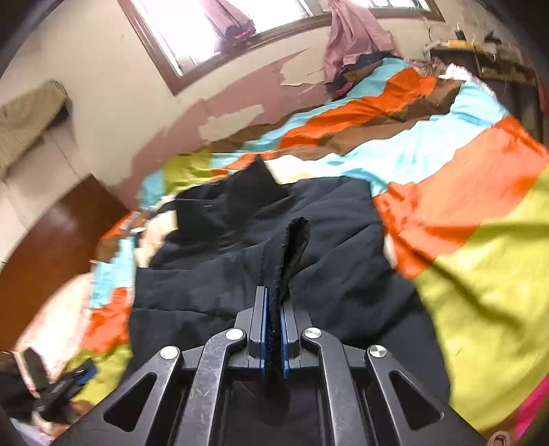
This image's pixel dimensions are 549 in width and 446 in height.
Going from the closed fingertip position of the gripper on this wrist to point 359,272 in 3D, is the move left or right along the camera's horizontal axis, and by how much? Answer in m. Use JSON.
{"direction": "right", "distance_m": 0.093}

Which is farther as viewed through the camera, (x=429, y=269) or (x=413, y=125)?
(x=413, y=125)

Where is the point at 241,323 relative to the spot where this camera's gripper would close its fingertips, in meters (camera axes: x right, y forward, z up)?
(-0.014, -0.046, 0.000)

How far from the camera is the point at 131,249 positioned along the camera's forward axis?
60.1 cm

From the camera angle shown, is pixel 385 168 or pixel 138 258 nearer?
pixel 385 168

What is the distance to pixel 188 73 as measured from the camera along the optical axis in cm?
81.5

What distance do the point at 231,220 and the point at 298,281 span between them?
0.726ft

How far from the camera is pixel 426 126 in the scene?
385 mm

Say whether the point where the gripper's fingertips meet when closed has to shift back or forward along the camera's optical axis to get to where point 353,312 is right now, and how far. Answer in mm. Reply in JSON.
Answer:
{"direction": "forward", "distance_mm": 54}

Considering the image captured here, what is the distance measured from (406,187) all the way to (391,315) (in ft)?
0.83

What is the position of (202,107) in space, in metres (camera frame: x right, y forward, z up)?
(-0.380, 0.958, 0.716)

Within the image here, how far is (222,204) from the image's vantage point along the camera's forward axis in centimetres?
42.5

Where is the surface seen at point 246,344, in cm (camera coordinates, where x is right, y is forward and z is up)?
(-0.9, 7.3, -4.2)

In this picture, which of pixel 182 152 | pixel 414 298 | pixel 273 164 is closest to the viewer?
pixel 414 298

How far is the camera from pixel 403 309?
0.17 m

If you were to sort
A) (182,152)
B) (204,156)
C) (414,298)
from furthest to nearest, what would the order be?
(182,152), (204,156), (414,298)

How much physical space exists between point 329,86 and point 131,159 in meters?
1.30

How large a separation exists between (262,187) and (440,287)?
341mm

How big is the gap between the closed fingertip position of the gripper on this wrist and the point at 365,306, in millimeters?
113

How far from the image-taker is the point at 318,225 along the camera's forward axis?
0.894 ft

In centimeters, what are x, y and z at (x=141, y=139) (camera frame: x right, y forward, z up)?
(-82.8, 104.5, 62.3)

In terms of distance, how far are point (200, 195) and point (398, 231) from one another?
1.359 feet

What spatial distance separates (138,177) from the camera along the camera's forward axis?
4.014 feet

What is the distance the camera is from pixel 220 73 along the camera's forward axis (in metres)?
0.83

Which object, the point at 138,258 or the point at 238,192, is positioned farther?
the point at 138,258

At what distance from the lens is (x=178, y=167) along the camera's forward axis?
0.95m

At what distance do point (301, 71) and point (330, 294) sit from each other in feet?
3.59
